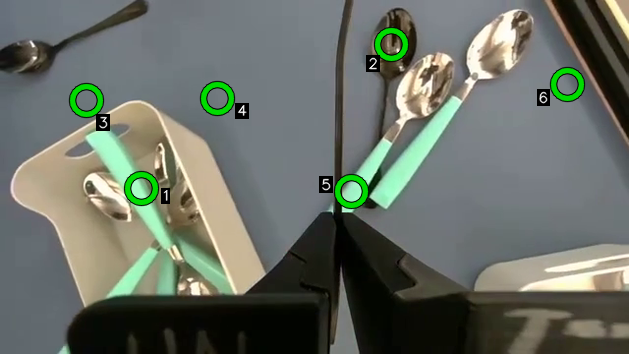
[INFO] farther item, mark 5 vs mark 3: mark 3
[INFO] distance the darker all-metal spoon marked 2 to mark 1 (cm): 24
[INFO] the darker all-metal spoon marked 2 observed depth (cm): 27
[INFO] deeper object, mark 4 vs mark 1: mark 4
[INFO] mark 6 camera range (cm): 26
